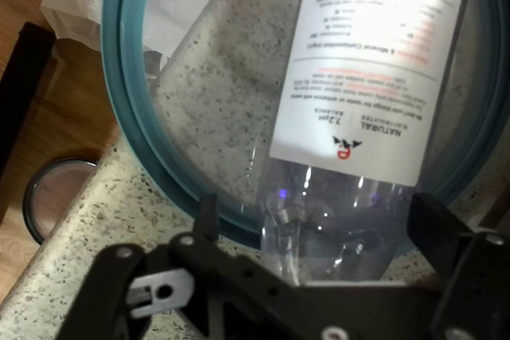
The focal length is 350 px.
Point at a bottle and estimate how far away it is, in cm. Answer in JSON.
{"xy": [373, 48], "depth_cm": 15.2}
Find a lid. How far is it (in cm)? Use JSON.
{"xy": [195, 113], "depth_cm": 22.9}
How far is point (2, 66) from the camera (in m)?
1.017
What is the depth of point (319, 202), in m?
0.171
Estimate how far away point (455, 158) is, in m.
0.239
